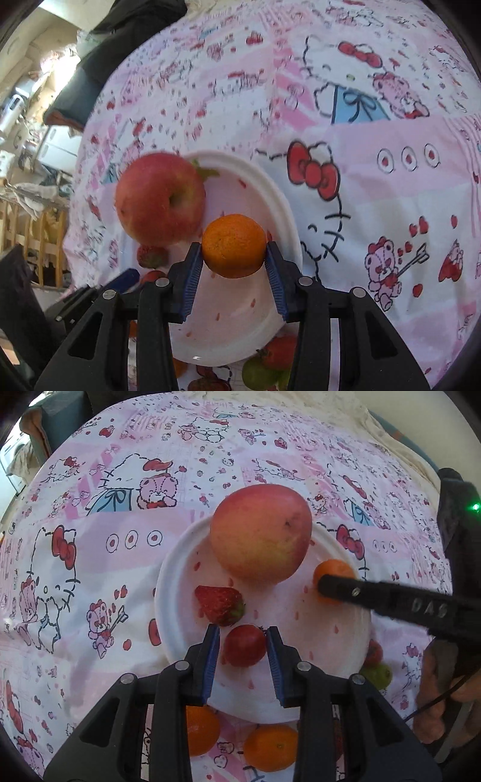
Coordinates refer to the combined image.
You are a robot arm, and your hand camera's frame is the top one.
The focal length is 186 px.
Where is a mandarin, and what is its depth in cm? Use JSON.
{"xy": [234, 245], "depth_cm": 11.0}
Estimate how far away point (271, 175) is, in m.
0.138
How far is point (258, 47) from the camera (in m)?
0.190
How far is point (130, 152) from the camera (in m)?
0.231
